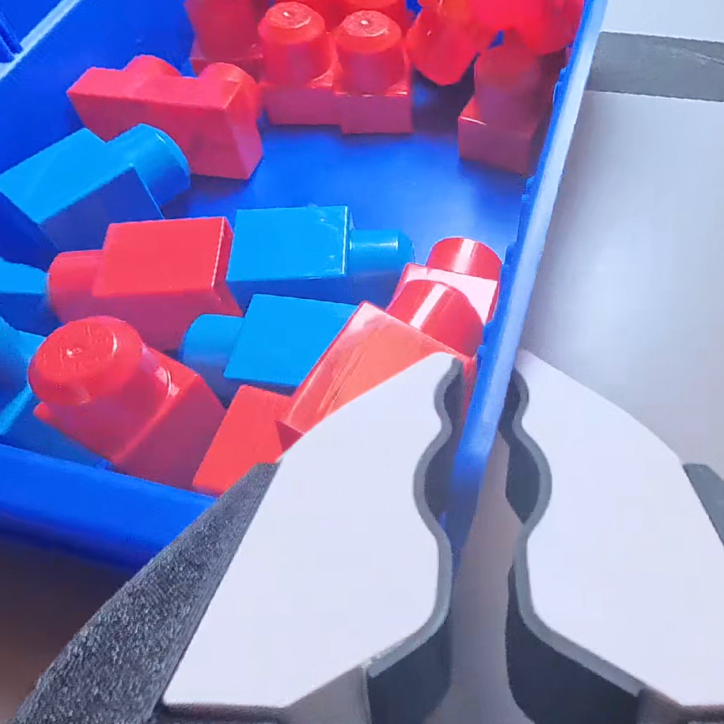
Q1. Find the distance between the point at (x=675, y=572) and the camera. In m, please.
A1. Looks like 0.070 m.

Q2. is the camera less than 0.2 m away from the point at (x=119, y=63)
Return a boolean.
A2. False

